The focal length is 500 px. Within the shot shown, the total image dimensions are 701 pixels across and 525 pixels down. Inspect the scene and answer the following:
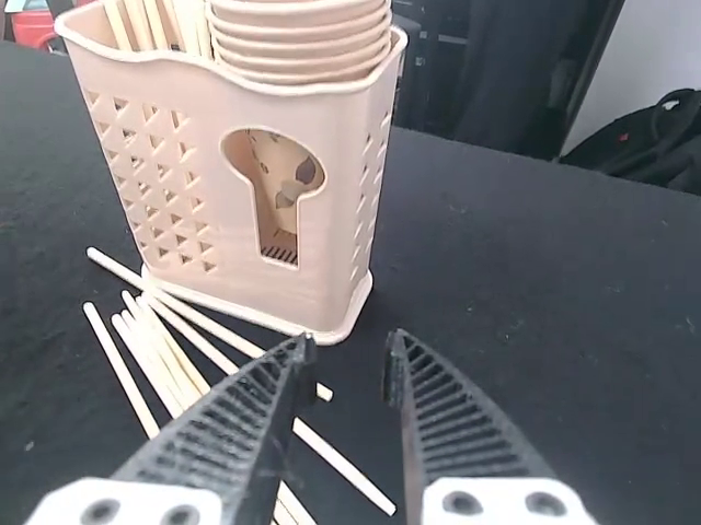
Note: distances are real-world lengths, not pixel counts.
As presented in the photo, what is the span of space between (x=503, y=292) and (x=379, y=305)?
85 mm

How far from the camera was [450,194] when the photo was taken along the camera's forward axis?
411 mm

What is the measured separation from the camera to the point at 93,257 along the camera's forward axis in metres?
0.32

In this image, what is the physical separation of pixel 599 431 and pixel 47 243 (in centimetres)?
34.9

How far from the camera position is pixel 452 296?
0.33m

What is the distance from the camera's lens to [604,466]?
245mm

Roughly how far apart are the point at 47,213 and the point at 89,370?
5.69 inches

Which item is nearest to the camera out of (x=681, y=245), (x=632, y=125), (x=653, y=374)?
(x=653, y=374)

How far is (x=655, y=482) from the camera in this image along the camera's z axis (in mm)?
242

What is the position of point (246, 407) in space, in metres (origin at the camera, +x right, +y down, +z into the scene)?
(-0.020, 0.031, 0.103)

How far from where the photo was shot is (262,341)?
287 mm

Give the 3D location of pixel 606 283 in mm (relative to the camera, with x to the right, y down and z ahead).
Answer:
(179, 19, 340)

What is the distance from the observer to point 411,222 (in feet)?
1.25

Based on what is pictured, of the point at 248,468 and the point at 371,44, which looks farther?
the point at 371,44

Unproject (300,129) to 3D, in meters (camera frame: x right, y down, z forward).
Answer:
(-0.017, -0.051, 0.200)

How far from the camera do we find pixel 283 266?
265 millimetres

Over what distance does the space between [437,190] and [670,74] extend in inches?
42.53

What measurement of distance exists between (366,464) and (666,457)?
154mm

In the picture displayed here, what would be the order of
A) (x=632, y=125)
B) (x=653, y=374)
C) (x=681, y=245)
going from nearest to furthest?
(x=653, y=374) → (x=681, y=245) → (x=632, y=125)

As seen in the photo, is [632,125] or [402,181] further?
[632,125]

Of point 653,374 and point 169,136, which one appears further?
point 653,374

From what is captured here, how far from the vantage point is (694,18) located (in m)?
1.07

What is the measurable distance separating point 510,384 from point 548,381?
0.02 metres
